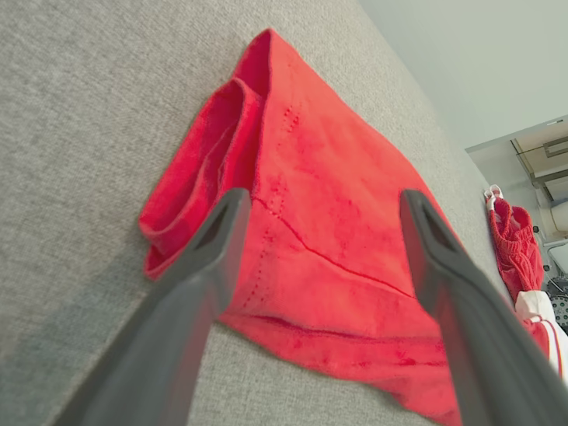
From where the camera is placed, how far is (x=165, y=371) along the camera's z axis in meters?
0.067

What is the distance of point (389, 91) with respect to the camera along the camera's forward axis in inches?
12.48

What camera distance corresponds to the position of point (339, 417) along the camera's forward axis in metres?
0.187

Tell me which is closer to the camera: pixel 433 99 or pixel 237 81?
pixel 237 81

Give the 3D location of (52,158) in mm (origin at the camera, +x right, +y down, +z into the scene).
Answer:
(-66, -16, 110)

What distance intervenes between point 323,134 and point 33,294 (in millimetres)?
110

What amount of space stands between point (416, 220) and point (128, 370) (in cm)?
6.7

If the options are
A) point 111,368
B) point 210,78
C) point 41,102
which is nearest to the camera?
point 111,368

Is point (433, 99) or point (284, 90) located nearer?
point (284, 90)

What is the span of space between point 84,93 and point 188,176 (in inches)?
1.63

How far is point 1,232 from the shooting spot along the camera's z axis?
10.0 centimetres

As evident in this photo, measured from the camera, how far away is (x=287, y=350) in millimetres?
161

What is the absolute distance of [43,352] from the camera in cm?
10.5

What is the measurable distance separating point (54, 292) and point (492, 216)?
49.7 cm

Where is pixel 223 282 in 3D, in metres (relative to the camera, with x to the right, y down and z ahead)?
(-0.013, 0.015, 0.086)

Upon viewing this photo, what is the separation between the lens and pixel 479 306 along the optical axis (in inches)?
2.77

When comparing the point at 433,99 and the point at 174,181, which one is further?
the point at 433,99

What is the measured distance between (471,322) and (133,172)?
107mm

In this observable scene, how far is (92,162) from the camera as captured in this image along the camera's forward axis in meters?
0.118

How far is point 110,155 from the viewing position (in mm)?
122

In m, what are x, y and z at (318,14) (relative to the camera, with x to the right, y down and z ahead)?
(0.024, -0.136, 0.249)

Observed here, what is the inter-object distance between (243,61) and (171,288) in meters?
0.116

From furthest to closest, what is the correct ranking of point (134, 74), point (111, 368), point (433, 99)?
point (433, 99) → point (134, 74) → point (111, 368)
